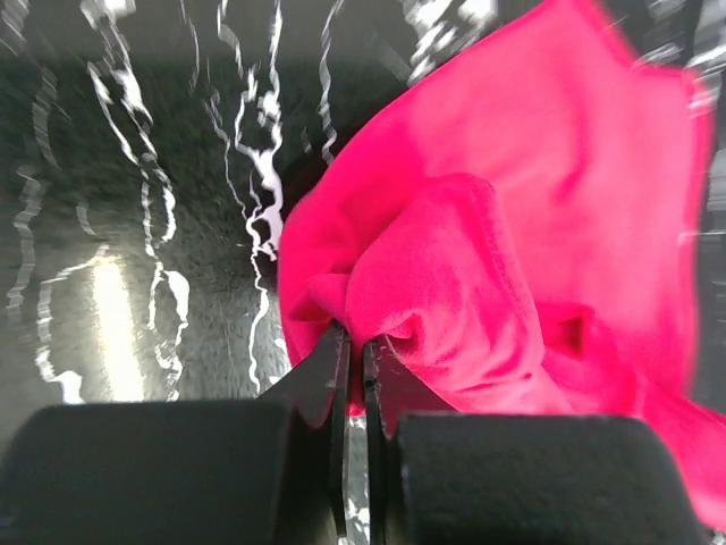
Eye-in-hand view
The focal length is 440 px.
> What depth does the camera see the spot at (700, 115) at (millimeters)? Format: JSON
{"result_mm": 324}
> What depth does the camera see the spot at (222, 162) at (millimeters)? Format: JSON
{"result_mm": 228}
> What depth does the camera see the spot at (431, 63) at (millimeters)? Format: JSON
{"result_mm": 255}
> What depth does the camera see the spot at (483, 517) at (millimeters)? Format: JSON
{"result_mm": 35}
> What depth does the camera see the spot at (565, 48) at (millimeters)? Format: JSON
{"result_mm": 270}
